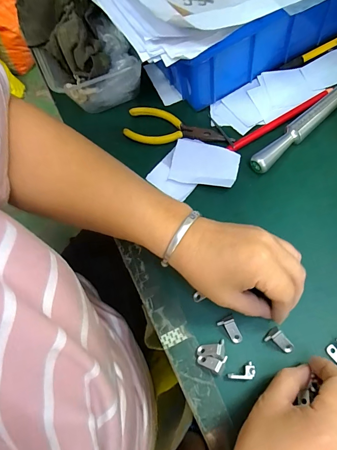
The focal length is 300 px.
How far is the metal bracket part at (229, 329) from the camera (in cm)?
27.7
